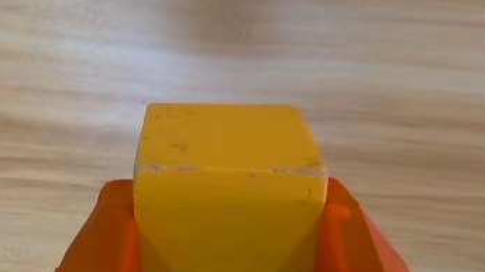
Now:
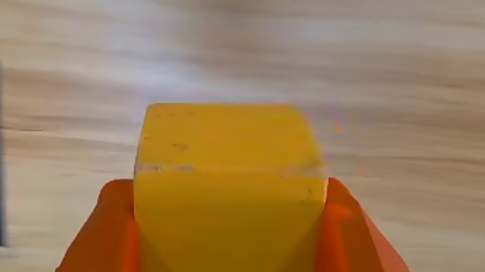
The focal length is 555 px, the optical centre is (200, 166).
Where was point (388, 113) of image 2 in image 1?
[346, 152]
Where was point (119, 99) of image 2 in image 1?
[68, 140]
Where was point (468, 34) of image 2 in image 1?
[428, 74]
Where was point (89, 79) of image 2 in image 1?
[36, 120]
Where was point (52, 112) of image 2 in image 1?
[0, 152]
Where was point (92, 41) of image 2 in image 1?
[37, 82]
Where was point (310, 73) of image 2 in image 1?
hidden
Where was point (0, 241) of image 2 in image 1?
out of view
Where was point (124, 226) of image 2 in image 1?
on the gripper
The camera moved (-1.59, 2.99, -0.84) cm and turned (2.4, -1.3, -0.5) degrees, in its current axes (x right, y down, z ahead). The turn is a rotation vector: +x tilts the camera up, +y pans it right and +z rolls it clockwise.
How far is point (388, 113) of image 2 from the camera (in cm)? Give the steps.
In image 1: (346, 152)
Lens distortion: small
With the camera's turn undone = (346, 152) rotated by (-2.4, 1.3, 0.5) degrees = (360, 177)
Shift in y = 177 - 113 = 64 px
Pixels from centre = 177 - 166 = 11 px
Depth = (focal length * move down - pixels from centre * move ahead) / shift = (555 * 2.99 - 11 * (-0.84)) / 64 = (1659.45 - (-9.24)) / 64 = 1668.69 / 64 = 26.1 cm
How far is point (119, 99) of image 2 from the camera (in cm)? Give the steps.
In image 1: (68, 140)
Lens distortion: small
With the camera's turn undone = (68, 140) rotated by (-2.4, 1.3, 0.5) degrees = (82, 162)
Shift in y = 162 - 99 = 63 px
Pixels from centre = 162 - 166 = -4 px
Depth = (focal length * move down - pixels from centre * move ahead) / shift = (555 * 2.99 - (-4) * (-0.84)) / 63 = (1659.45 - 3.36) / 63 = 1656.09 / 63 = 26.3 cm
